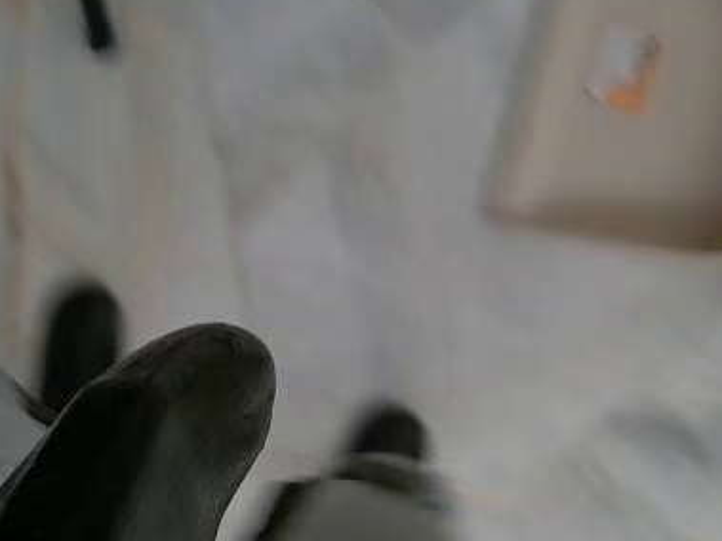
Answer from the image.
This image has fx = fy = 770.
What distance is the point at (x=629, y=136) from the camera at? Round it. 24 inches
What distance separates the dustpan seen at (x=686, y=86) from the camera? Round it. 24 inches
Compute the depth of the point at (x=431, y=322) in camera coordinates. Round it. 25 inches
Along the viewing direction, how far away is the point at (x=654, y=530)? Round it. 24 inches
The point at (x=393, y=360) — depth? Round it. 25 inches
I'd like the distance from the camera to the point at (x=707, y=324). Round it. 24 inches
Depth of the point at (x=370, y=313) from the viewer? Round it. 25 inches
